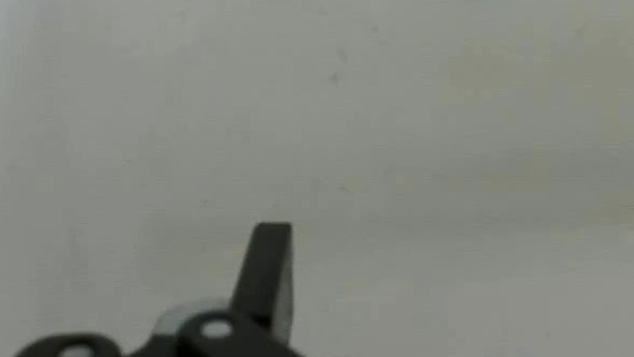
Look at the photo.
Find the distance between the spot at pixel (x=544, y=92) and the spot at pixel (x=80, y=100). Give it in millimeters.
Answer: 230
What's the camera depth reading for the spot at pixel (x=32, y=266)? Give it in millimeters.
Answer: 329
In terms of distance to the camera, which is greater: the spot at pixel (x=73, y=210) or the spot at pixel (x=580, y=294)?
Answer: spot at pixel (x=580, y=294)
